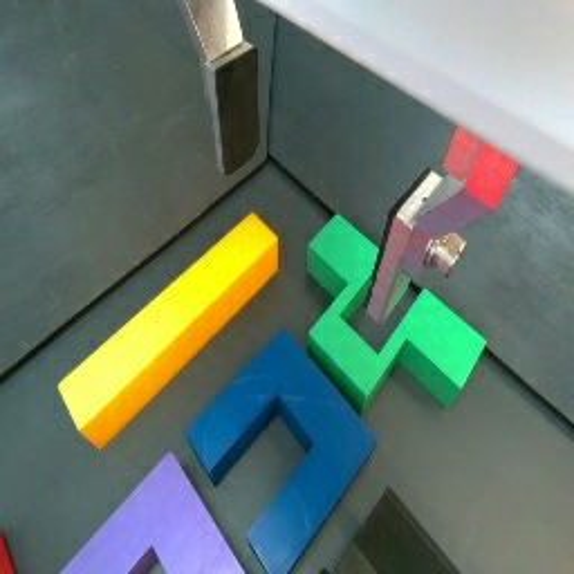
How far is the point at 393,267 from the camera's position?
0.398 ft

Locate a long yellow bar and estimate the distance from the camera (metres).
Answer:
(169, 326), 0.286 metres

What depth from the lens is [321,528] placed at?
0.826ft

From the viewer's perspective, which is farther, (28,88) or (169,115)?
(169,115)

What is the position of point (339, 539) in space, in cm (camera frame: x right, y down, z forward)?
(4.2, 13.4, 24.9)

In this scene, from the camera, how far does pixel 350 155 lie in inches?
14.86

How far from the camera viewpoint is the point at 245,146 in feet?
0.48

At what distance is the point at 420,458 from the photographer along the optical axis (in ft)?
0.90

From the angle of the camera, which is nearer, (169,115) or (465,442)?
(465,442)

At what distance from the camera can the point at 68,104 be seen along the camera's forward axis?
315 mm

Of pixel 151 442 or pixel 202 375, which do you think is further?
pixel 202 375

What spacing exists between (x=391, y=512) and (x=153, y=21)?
38.9cm

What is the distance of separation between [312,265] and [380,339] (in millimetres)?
83

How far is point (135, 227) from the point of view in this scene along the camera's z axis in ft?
1.15

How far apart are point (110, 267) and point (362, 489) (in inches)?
10.69

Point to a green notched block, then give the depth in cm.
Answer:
(357, 353), 28.2 cm

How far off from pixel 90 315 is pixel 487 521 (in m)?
0.36

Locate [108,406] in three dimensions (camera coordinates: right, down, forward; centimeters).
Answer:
(-12.8, 6.6, 26.0)

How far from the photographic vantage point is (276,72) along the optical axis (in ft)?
1.39
